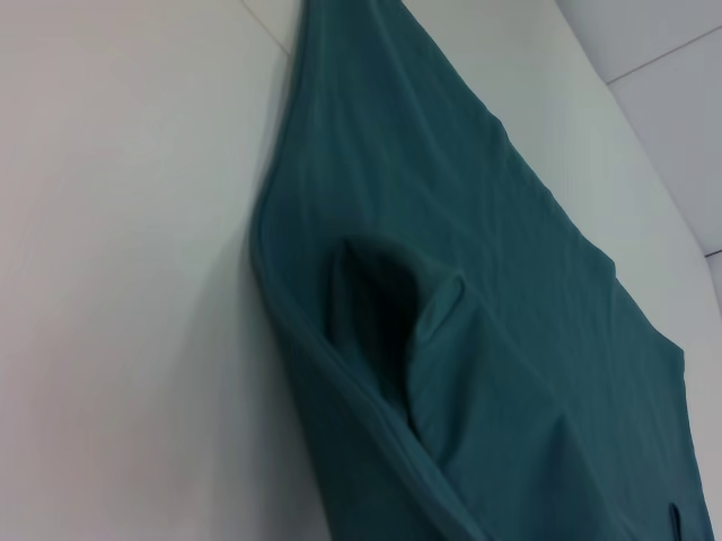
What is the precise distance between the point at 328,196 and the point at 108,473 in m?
0.15

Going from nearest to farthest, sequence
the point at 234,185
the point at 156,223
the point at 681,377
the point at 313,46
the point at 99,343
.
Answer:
the point at 99,343 < the point at 156,223 < the point at 234,185 < the point at 313,46 < the point at 681,377

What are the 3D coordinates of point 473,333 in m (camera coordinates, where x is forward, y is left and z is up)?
(0.256, -0.045, -0.022)

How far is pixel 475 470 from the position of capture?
275 mm

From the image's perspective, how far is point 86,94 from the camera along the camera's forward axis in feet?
0.68

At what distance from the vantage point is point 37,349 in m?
0.17

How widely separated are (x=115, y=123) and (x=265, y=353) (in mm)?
86

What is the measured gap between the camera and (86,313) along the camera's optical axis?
0.18m

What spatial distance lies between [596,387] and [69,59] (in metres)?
0.39

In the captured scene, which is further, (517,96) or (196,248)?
(517,96)

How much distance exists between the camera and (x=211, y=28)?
0.876 feet

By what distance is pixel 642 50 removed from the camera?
86.9 centimetres

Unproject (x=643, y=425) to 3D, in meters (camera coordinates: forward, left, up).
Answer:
(0.526, -0.220, -0.114)

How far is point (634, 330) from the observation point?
60.1 cm

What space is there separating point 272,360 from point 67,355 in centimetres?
7.3

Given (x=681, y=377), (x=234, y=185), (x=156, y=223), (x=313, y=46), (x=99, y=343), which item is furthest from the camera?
(x=681, y=377)

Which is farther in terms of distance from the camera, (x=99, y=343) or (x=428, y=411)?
(x=428, y=411)

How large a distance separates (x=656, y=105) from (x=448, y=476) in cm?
80.9

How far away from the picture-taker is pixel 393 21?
0.40m

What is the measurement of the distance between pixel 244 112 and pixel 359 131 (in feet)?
0.25

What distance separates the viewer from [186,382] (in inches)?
7.75

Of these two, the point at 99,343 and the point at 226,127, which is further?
the point at 226,127

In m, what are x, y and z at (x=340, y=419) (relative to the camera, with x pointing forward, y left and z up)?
(0.227, 0.004, -0.048)
